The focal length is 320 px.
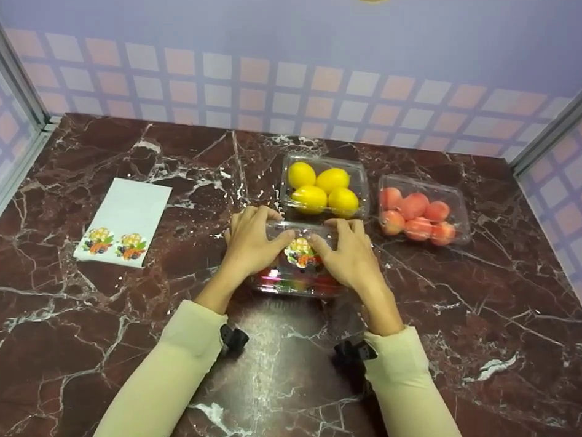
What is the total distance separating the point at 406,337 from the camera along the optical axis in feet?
1.397

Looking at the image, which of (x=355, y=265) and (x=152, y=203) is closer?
(x=355, y=265)

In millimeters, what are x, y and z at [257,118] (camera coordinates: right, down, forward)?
(-82, -240, 775)

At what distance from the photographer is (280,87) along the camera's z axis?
0.714m

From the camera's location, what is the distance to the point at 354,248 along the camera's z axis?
497mm

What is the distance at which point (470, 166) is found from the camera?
84.9 cm

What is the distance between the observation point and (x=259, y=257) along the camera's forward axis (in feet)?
1.529

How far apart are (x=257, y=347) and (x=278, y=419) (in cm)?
10.1

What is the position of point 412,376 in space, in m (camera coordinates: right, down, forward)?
(0.151, 0.198, 0.414)

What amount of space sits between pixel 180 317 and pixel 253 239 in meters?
0.151

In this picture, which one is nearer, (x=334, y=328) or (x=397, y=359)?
(x=397, y=359)

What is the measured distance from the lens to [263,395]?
467mm

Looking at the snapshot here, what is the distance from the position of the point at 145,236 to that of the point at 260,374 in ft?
1.033

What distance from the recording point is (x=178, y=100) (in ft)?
2.386

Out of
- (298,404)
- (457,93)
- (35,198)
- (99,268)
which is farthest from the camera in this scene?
(457,93)

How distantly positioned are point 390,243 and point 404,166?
0.241m

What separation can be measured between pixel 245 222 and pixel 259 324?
17.0cm

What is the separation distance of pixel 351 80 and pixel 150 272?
56.0 cm

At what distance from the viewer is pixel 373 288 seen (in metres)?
0.448

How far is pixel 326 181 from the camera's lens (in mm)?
674

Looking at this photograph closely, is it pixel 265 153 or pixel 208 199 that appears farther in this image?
pixel 265 153

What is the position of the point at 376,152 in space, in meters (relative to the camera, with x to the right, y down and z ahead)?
(0.211, -0.164, 0.824)

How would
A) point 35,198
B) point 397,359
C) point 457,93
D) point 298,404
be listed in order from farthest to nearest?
point 457,93
point 35,198
point 298,404
point 397,359
